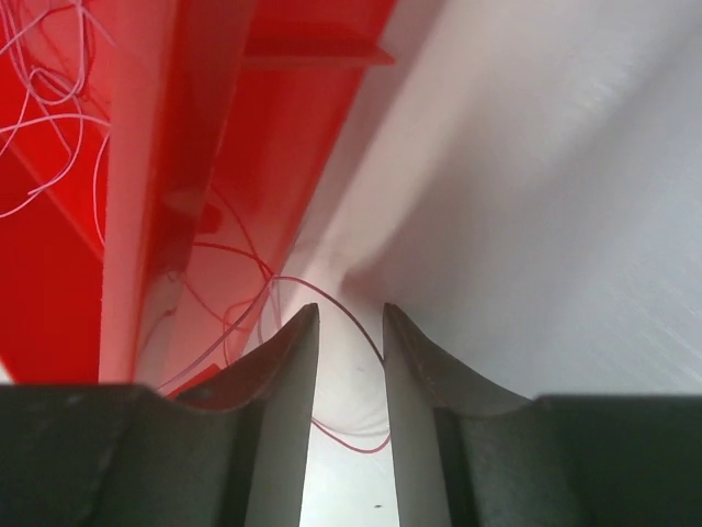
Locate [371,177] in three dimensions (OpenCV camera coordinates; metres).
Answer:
(0.006, -0.029, 0.136)

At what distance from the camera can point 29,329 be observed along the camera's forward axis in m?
0.241

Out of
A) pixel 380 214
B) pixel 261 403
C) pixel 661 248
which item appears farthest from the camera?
pixel 380 214

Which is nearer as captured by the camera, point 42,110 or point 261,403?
point 261,403

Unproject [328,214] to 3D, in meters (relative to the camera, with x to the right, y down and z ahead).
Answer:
(-0.008, -0.019, 0.152)

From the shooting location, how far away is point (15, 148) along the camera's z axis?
30.3 cm

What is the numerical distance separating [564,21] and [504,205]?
0.043 m

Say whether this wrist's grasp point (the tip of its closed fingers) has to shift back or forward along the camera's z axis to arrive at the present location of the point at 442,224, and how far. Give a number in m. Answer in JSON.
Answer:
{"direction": "back", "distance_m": 0.023}

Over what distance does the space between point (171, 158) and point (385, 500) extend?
0.578ft

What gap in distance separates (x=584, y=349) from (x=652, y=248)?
3.2cm

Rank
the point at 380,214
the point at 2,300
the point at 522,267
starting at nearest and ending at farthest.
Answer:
the point at 522,267
the point at 380,214
the point at 2,300

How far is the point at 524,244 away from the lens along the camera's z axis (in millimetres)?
114

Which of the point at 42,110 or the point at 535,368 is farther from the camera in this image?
the point at 42,110

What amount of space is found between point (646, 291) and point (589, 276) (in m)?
0.012

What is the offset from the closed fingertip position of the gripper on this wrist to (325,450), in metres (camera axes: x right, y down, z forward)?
(-0.012, 0.070, 0.056)

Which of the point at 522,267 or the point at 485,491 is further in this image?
the point at 522,267

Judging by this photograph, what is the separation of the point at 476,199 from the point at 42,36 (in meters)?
0.251

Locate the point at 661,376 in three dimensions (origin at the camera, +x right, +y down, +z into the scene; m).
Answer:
(0.076, 0.026, 0.105)

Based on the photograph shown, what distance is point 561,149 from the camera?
101 mm

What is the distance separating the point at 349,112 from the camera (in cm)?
13.2

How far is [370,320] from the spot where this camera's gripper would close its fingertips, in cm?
1.1

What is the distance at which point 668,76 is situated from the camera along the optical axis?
8.5 cm

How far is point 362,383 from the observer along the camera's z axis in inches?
6.78

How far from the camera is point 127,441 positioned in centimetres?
3.1

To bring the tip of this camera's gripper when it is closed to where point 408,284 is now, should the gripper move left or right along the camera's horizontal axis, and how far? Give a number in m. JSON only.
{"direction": "right", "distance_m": 0.020}

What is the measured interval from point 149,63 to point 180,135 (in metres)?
0.012

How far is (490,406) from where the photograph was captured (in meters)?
0.039
